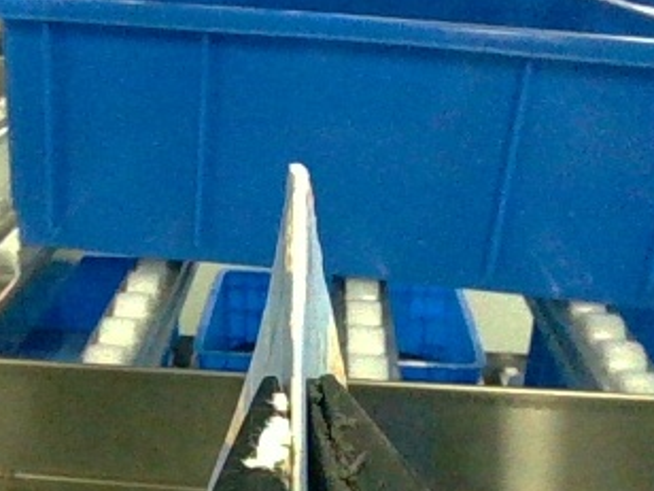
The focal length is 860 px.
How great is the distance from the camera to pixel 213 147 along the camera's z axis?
1.835 ft

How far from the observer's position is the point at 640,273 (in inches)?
22.76

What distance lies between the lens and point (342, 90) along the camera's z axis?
0.542 m

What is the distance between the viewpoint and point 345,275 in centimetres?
59.5

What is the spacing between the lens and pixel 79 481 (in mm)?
462

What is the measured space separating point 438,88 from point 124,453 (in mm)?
288

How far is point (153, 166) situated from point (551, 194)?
0.258m

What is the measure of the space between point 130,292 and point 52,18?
0.186 meters

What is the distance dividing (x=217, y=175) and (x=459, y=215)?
0.533 ft

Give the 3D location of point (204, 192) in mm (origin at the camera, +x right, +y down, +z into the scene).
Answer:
(-83, -36, 573)

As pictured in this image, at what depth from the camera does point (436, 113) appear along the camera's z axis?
549mm

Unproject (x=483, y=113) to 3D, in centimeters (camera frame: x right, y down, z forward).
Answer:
(9.6, -8.3, 54.8)

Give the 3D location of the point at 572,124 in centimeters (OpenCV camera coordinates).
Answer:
(14.8, -7.4, 54.1)

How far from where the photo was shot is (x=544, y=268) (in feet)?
1.912

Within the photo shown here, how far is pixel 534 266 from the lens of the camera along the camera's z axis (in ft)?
1.913

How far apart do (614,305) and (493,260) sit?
8.3 centimetres

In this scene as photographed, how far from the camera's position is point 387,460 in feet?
0.268

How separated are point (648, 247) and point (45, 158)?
397 mm
